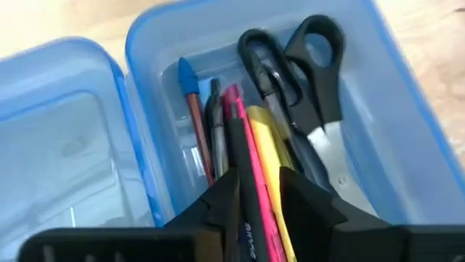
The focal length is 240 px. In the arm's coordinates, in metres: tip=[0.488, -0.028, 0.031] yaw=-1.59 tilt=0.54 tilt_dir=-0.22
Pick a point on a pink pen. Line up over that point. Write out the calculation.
Pink pen: pixel (261, 180)
Spot straight below the gripper: (250, 175)
Offset right in the image: about 0.006 m
Offset up in the image: about -0.003 m
Image right, in the arm's axes = (cos(yaw), sin(yaw)) = (cos(-1.59), sin(-1.59)) = (-0.019, -1.000)
Image up, in the arm's axes = (-sin(yaw), cos(yaw)) = (1.000, -0.019)
Move = offset right * image right + offset up * image up = 0.006 * (-0.019, -1.000) + (-0.003) * (1.000, -0.019) = (-0.003, -0.006) m
Target = tip + move = (0.488, -0.028) + (-0.003, -0.006) = (0.485, -0.034) m
Distance to move = sqrt((-0.003)^2 + (-0.006)^2) = 0.007 m
Lined up before moving (within 0.02 m)? 0.007 < 0.02, so yes
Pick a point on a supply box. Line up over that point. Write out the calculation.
Supply box: pixel (378, 131)
Spot straight below the gripper: (250, 175)
Offset right in the image: about 0.085 m
Offset up in the image: about 0.027 m
Image right, in the arm's axes = (cos(yaw), sin(yaw)) = (cos(-1.59), sin(-1.59)) = (-0.019, -1.000)
Image up, in the arm's axes = (-sin(yaw), cos(yaw)) = (1.000, -0.019)
Move = offset right * image right + offset up * image up = 0.085 * (-0.019, -1.000) + 0.027 * (1.000, -0.019) = (0.025, -0.086) m
Target = tip + move = (0.488, -0.028) + (0.025, -0.086) = (0.513, -0.114) m
Distance to move = sqrt(0.025^2 + (-0.086)^2) = 0.090 m
Lined up before moving (within 0.02 m)? 0.090 >= 0.02, so no
